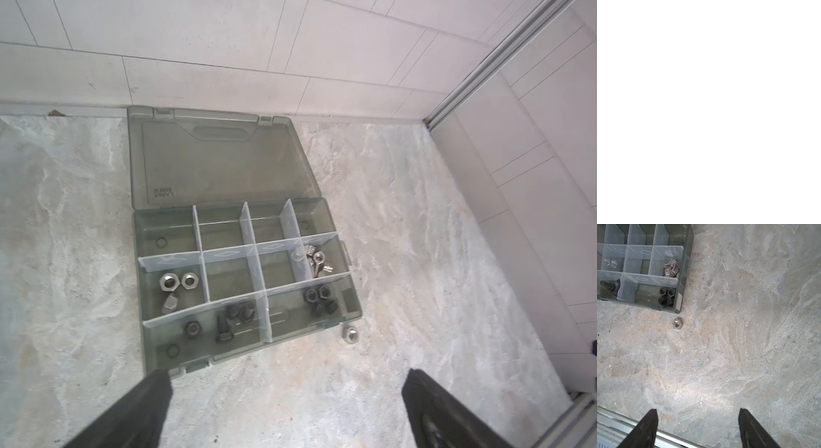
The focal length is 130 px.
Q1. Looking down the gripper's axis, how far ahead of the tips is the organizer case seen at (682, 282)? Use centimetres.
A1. 28.0

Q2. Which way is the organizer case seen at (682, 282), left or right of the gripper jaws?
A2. left

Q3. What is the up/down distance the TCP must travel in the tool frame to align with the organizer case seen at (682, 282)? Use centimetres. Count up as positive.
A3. +7.6

